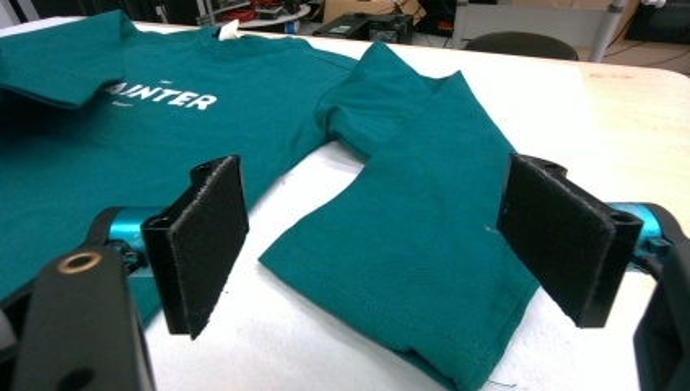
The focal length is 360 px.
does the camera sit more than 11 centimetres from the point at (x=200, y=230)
No
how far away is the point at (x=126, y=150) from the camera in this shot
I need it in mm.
Roughly 238 millimetres.
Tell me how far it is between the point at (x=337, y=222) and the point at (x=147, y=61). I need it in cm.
Approximately 33.3 centimetres.
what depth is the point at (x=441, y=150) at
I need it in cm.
21.3 centimetres.
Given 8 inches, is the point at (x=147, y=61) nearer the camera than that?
No
